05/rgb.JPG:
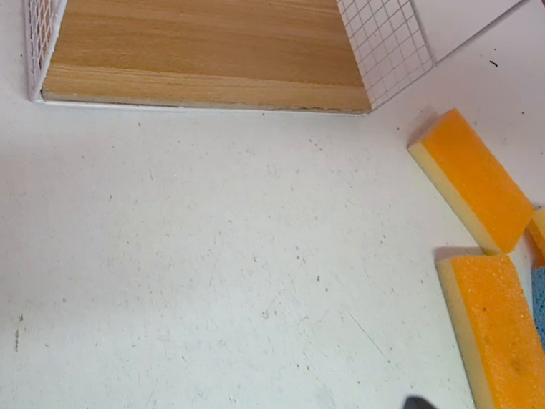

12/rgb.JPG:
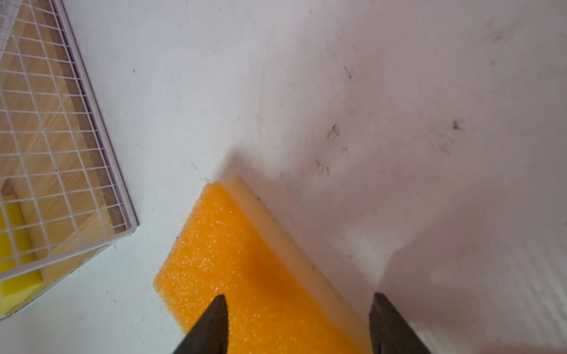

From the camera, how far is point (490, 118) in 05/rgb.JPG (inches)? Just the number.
22.8
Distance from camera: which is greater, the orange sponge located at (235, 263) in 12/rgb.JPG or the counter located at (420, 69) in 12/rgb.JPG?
orange sponge
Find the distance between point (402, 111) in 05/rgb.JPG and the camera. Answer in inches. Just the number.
19.8
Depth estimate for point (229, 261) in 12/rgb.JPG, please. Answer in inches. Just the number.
4.4
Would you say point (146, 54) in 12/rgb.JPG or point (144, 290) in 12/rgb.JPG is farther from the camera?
point (144, 290) in 12/rgb.JPG
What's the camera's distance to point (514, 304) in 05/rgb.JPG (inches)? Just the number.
18.2
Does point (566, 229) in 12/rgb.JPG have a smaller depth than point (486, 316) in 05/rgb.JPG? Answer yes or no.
Yes
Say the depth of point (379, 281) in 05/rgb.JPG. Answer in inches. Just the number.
16.4
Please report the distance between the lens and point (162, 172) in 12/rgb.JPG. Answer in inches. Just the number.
6.3
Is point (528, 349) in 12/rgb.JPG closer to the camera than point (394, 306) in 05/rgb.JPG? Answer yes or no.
Yes
